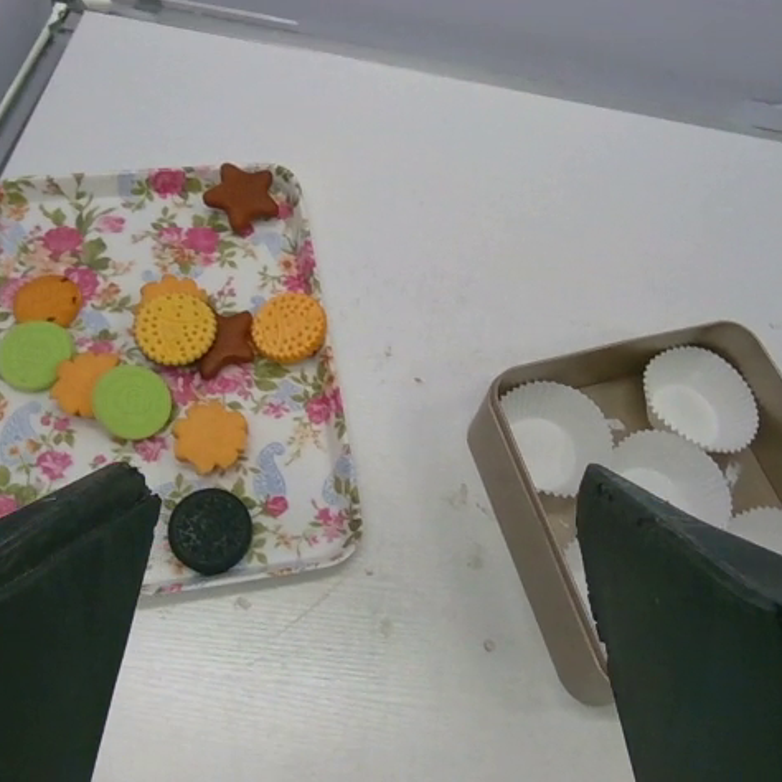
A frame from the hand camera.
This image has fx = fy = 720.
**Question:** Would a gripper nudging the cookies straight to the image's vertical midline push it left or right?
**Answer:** Right

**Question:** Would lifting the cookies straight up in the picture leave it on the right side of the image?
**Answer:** No

